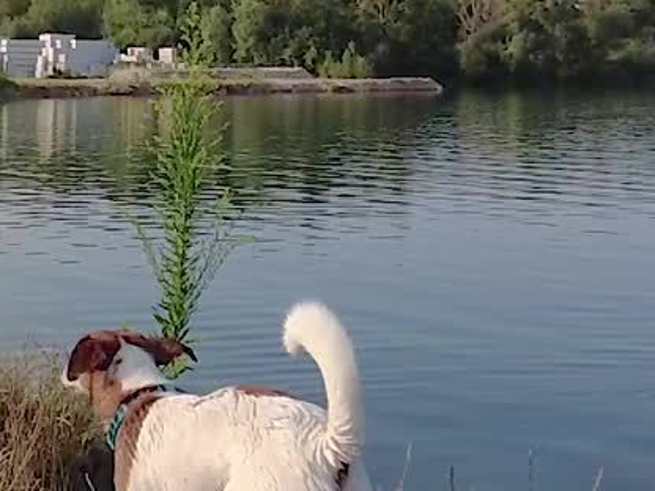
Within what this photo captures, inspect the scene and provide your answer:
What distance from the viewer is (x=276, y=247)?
2127 centimetres

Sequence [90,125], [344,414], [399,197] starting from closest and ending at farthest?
[344,414]
[399,197]
[90,125]

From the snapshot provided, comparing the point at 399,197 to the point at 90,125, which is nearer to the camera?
the point at 399,197

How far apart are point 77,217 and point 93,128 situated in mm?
29077

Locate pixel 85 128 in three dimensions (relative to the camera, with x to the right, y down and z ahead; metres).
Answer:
(-9.37, -4.53, 52.60)

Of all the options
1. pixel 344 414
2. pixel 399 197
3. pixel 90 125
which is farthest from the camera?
pixel 90 125

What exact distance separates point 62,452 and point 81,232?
622 inches

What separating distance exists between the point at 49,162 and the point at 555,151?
608 inches

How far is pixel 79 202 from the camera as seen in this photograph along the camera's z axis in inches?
1052

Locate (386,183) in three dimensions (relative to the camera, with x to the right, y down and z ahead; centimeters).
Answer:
(133, -144, 3184)

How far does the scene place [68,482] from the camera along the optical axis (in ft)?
22.2

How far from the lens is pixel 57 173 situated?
33.3m

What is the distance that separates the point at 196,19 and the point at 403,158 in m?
32.4

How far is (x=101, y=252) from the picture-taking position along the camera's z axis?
20.1 metres

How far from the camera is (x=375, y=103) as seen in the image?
261ft

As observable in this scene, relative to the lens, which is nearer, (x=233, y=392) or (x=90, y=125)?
(x=233, y=392)

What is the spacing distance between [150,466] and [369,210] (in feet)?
71.6

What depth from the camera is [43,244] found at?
21055 mm

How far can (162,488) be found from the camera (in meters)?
4.82

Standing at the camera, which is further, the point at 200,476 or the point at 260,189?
the point at 260,189

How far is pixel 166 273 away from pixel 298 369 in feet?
18.4

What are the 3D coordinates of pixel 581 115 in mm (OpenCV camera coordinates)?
(11877, -6167, 66003)

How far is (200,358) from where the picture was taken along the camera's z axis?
509 inches
